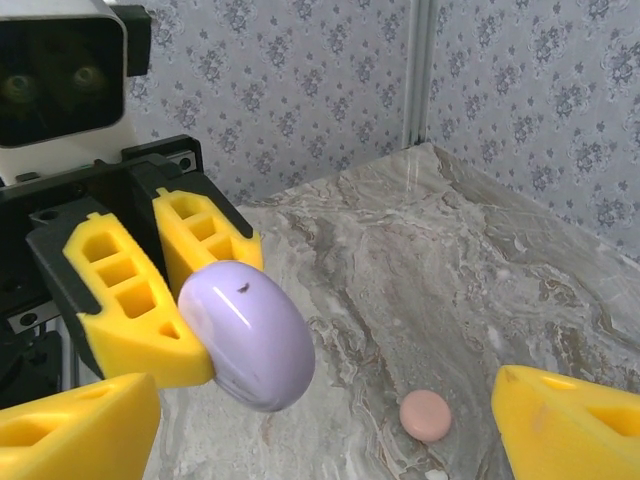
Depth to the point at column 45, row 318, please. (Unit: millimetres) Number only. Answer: 162
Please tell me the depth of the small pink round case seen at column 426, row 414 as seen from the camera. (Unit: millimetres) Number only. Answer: 378
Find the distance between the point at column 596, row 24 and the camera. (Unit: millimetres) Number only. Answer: 503
